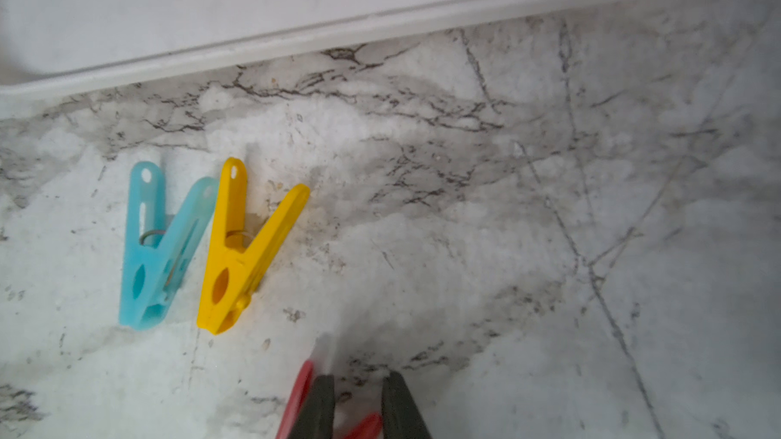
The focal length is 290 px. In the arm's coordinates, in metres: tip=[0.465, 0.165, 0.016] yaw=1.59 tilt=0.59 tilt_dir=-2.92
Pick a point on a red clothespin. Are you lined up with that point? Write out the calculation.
Red clothespin: at (353, 438)
Spot straight below the gripper: (360, 390)
Gap right in the picture ≈ -0.002 m
Gap up in the picture ≈ -0.013 m
Picture right, in the arm's axes = (cos(yaw), sin(yaw)) = (cos(1.59), sin(1.59)) = (-0.019, 1.000)
Picture up, in the arm's axes = (-sin(yaw), cos(yaw)) = (-1.000, -0.019)
Move = gap right × picture right + gap up × picture up = -0.002 × (-0.019, 1.000) + (-0.013) × (-1.000, -0.019) = (0.013, -0.002) m
Target = tip + move = (0.465, 0.165) + (0.013, -0.002) = (0.478, 0.163) m
Length of the move = √(0.013² + (-0.002)²) = 0.013 m
Lined up (within 0.02 m)? 0.013 < 0.02, so yes
